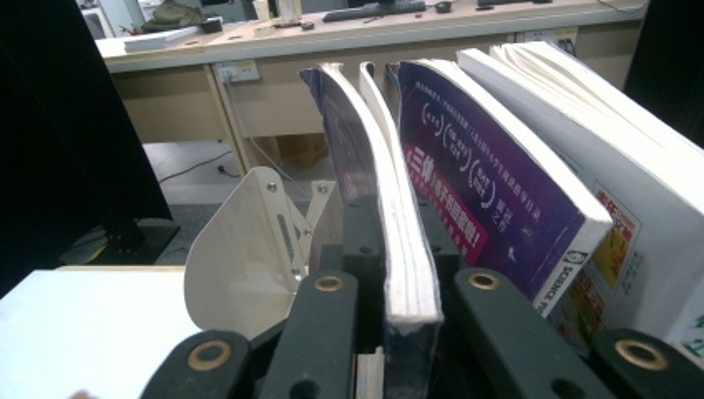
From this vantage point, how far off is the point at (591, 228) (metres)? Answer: Its depth is about 0.081 metres.
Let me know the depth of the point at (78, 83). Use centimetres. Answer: It's about 118.5 centimetres away.
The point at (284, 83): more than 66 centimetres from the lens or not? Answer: Yes
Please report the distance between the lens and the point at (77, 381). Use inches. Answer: I'd say 14.3 inches.
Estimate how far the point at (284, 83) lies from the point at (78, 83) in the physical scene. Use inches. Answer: I'd say 27.6 inches.
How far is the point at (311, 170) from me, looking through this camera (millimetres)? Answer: Roughly 1969 millimetres from the viewpoint.
